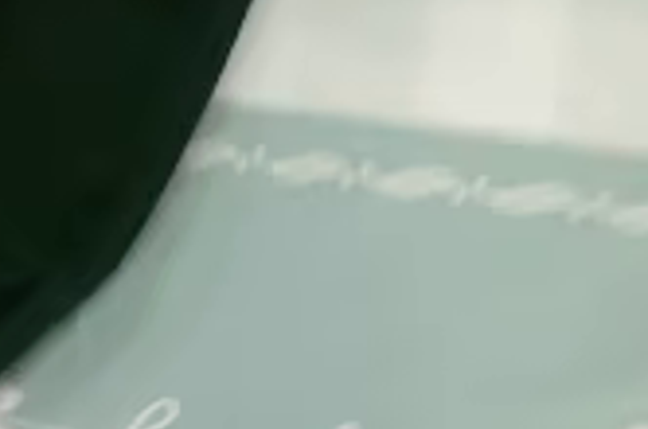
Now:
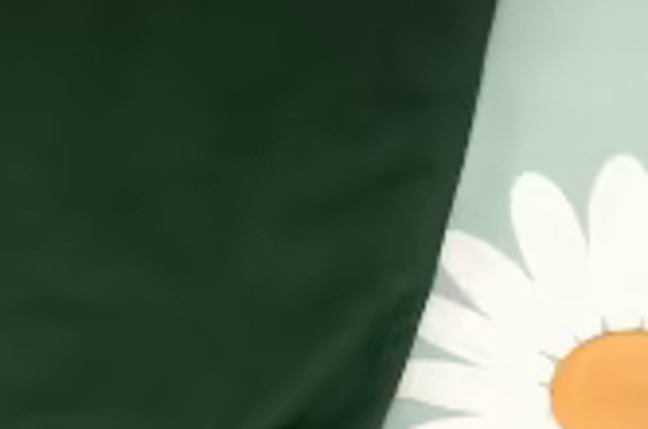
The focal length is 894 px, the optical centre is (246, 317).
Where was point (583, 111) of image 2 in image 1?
out of view
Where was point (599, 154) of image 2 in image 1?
out of view
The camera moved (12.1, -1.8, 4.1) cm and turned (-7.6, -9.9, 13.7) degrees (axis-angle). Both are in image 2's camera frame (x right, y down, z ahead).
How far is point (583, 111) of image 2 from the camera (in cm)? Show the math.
In image 1: out of view, so can't triangulate
Depth ≈ 20.5 cm
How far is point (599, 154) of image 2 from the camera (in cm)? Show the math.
In image 1: out of view, so can't triangulate
Depth ≈ 20.8 cm
